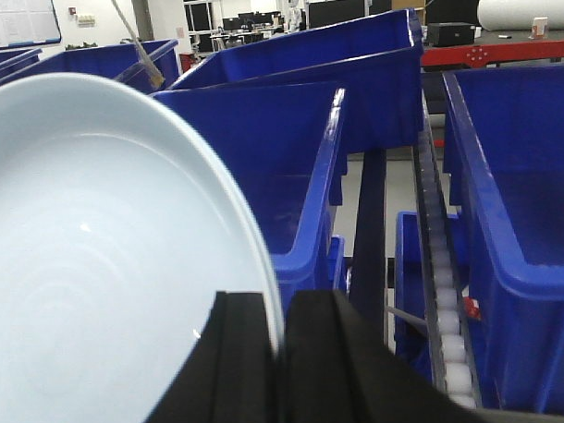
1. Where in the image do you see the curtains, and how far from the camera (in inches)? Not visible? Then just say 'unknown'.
unknown
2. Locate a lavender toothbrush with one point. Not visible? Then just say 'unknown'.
unknown
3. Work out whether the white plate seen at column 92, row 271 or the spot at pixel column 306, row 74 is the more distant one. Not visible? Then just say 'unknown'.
The spot at pixel column 306, row 74.
